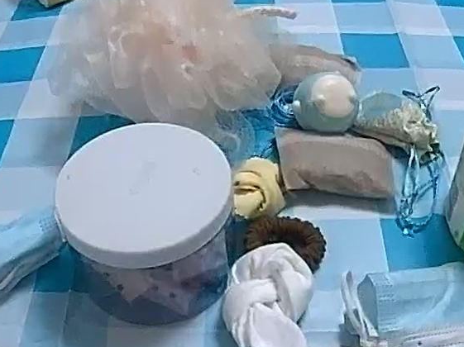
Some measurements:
Operator: Looking at the frame, which way is the white lid at (142, 196) from the blue face mask at (413, 315), up or down?
Robot: up
Operator: If the robot picked up the white lid at (142, 196), which horizontal direction would it need to carry it to reach the blue face mask at (413, 315)?
Robot: right
Operator: Is the 5 centimeters opening of the gripper wide enough for the white lid at (142, 196)? (Y/N)
Robot: N
